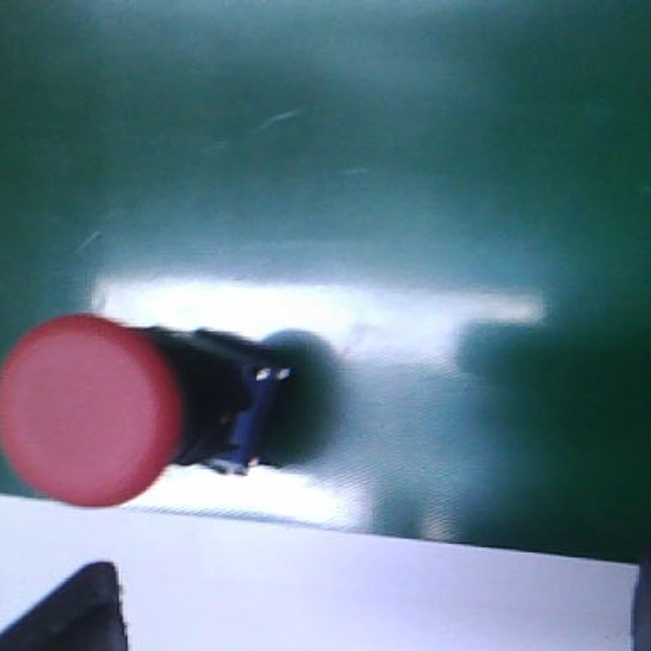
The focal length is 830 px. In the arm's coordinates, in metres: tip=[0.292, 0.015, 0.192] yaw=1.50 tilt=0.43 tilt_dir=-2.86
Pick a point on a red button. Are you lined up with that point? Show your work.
Red button: pixel (89, 408)
Going straight down, the gripper lands at: (454, 524)
Offset right in the picture ~ -0.044 m
Offset up in the picture ~ 0.030 m
Picture right, in the arm's axes = (cos(yaw), sin(yaw)) = (cos(1.50), sin(1.50)) = (0.071, 0.997)
Picture up, in the arm's axes = (-sin(yaw), cos(yaw)) = (-0.997, 0.071)
Move = offset right * picture right + offset up * picture up = -0.044 * (0.071, 0.997) + 0.030 * (-0.997, 0.071) = (-0.033, -0.042) m
Target = tip + move = (0.292, 0.015) + (-0.033, -0.042) = (0.259, -0.027) m
Distance to move = sqrt((-0.033)**2 + (-0.042)**2) = 0.053 m
Lined up (within 0.02 m)? 0.053 >= 0.02, so no
